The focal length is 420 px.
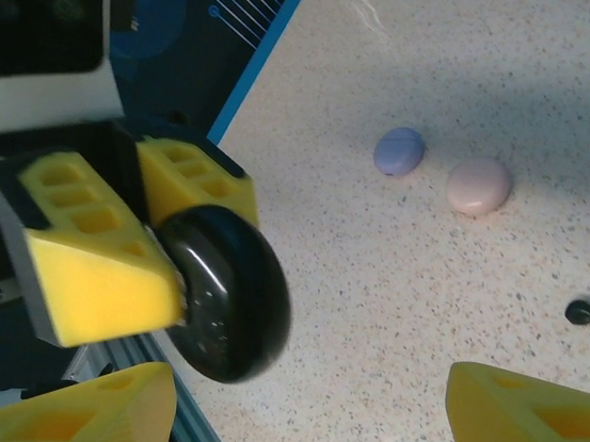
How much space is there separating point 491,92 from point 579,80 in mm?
69

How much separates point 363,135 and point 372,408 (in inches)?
10.94

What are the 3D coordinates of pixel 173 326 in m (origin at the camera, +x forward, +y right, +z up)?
(0.111, -0.032, -0.028)

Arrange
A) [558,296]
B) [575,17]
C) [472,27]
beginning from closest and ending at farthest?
[558,296], [575,17], [472,27]

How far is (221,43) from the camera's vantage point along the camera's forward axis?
72.6cm

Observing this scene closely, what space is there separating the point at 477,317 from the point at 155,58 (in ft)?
2.017

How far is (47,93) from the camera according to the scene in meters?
0.139

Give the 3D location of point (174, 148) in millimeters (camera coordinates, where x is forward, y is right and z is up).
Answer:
(148, -42, 25)

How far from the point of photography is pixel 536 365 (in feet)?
0.854

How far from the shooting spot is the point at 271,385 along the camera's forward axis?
40.2 centimetres

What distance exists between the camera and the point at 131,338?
0.606 m

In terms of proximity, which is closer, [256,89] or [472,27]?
[472,27]

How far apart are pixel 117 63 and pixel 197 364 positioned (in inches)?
25.64

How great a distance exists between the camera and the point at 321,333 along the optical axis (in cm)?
38.7

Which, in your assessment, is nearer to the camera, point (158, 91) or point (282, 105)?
point (282, 105)

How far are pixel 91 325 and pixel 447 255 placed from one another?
286 mm

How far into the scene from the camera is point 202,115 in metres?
0.743

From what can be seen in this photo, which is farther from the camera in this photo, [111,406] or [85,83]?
[85,83]

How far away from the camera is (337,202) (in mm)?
445

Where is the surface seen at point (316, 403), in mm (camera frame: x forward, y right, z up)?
(359, 19, -159)

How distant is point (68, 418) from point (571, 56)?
0.405 m

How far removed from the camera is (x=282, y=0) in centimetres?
76.6

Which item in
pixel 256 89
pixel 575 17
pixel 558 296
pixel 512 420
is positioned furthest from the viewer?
pixel 256 89
